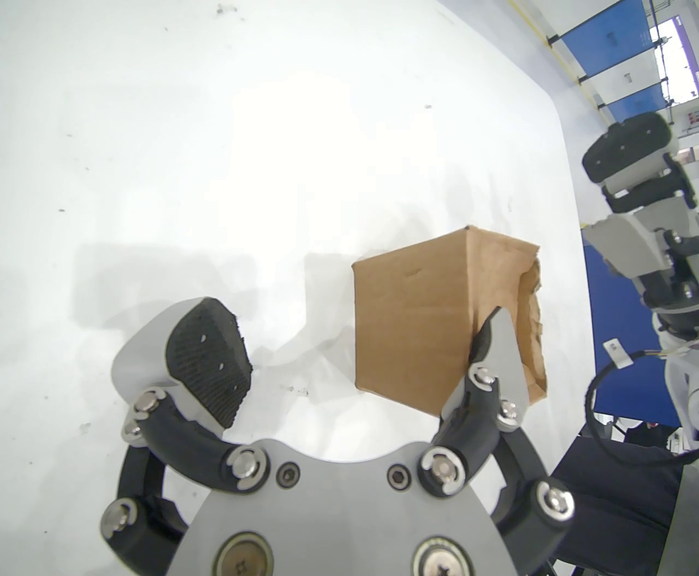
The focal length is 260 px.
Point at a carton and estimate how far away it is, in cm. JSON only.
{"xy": [409, 322], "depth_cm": 12.6}
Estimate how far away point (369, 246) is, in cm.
18.2
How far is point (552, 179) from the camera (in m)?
0.40
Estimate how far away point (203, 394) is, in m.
0.08
